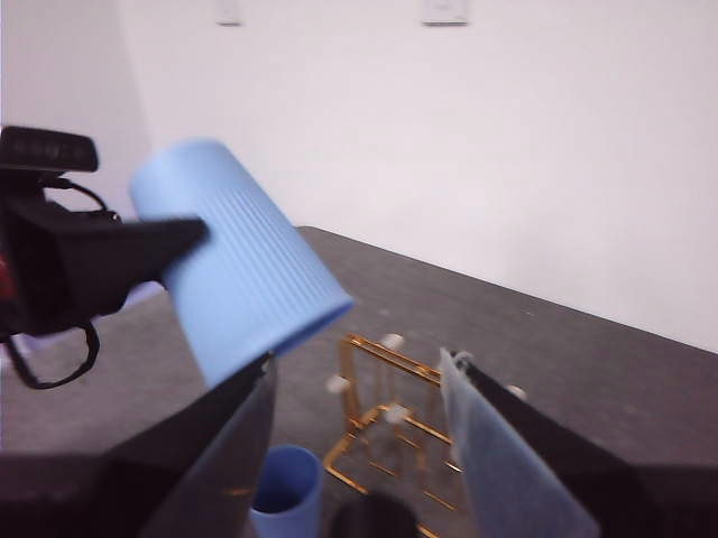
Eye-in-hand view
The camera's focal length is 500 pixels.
standing cup (x, y): 285,489
range the point at 643,206 to the point at 551,337: 25 centimetres
the point at 82,63 z-depth: 114 centimetres
